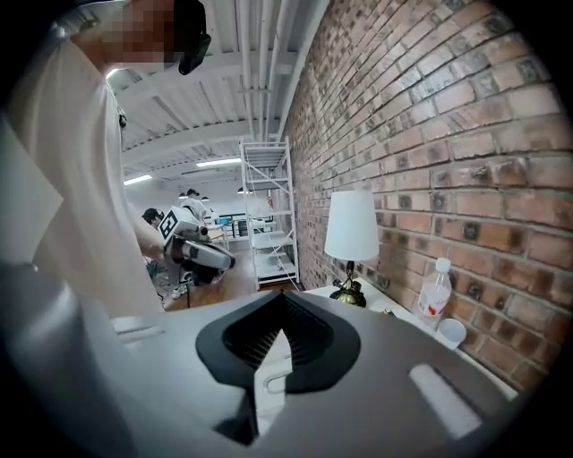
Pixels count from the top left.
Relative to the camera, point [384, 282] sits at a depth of 16.9 inches.
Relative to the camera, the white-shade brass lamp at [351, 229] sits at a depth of 12.3 inches.
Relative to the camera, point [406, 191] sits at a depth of 12.8 inches.
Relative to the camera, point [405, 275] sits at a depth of 13.4 inches.
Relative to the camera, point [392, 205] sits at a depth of 15.1 inches.
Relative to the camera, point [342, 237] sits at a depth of 12.9 inches.
